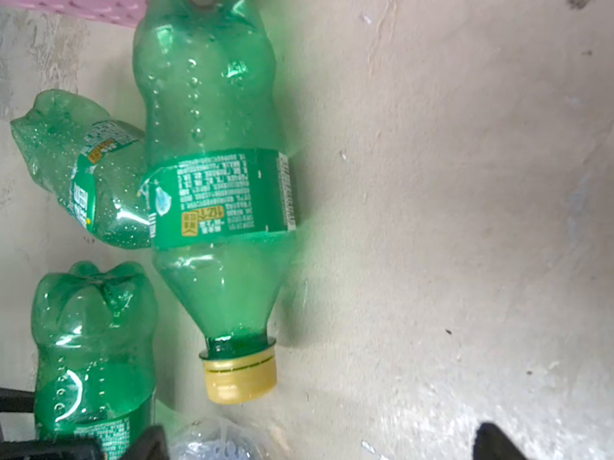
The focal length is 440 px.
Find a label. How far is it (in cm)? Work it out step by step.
Location: (216, 197)
Edge pixels: (149, 206), (291, 185)
Size in the image = √((291 − 149)² + (206 − 185)²) = 144 px
Actual size ≈ 5.7 cm
Depth = focal length × actual size ÷ size in the image = 440 × 5.7 ÷ 144 = 17.4 cm
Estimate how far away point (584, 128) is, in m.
0.131
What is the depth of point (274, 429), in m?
0.223
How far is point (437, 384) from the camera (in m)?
0.164
